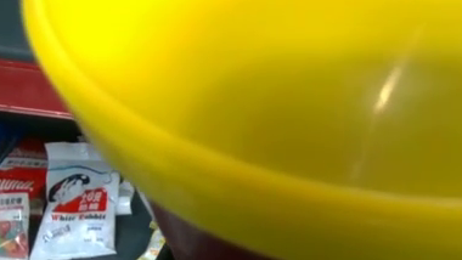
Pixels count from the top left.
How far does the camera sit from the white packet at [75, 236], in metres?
0.66

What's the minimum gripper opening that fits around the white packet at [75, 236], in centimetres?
12

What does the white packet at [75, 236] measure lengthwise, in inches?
8

